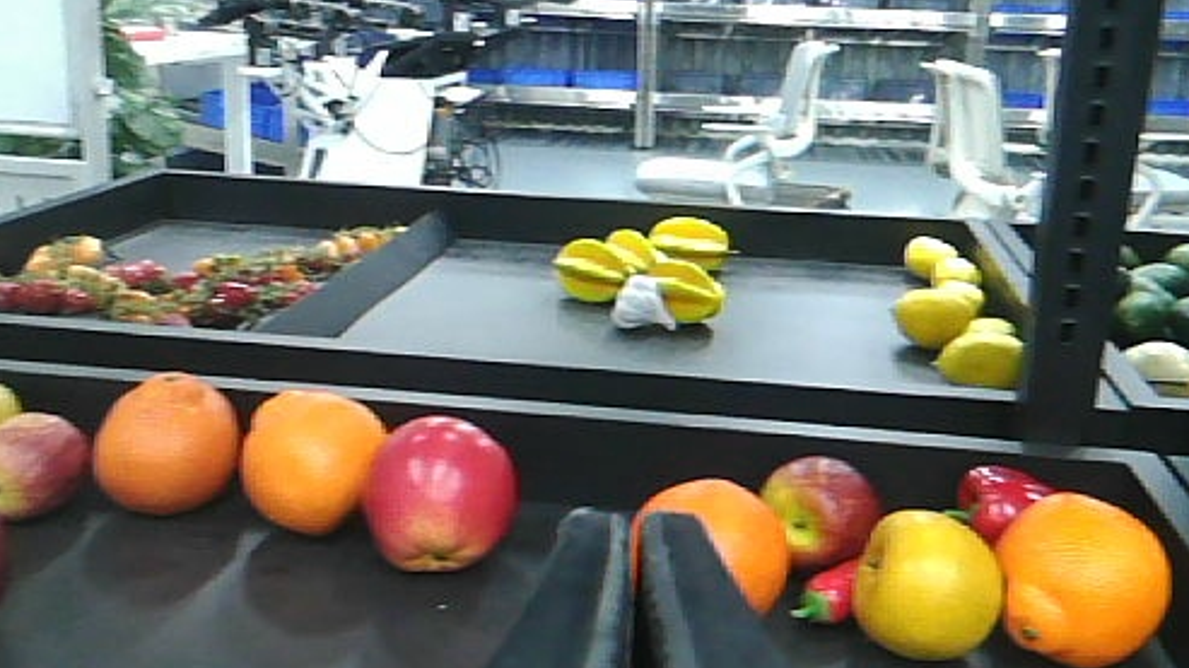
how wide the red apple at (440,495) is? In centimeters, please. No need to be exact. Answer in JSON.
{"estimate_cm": 10}
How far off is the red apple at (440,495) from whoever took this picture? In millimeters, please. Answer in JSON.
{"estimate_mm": 733}
